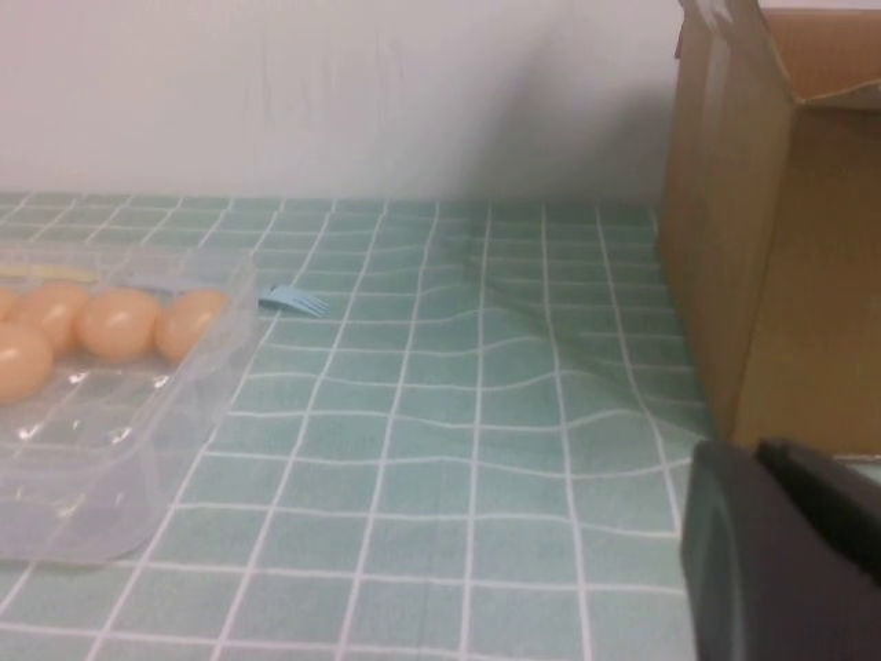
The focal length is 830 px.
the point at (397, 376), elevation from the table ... 0 cm.
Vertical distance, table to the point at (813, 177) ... 15 cm.
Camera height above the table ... 26 cm.
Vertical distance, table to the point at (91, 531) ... 2 cm.
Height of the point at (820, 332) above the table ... 7 cm.
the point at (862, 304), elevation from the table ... 9 cm.
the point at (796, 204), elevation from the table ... 14 cm.
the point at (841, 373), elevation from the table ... 5 cm.
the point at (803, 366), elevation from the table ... 5 cm.
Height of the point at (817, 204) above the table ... 14 cm.
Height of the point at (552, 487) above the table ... 0 cm.
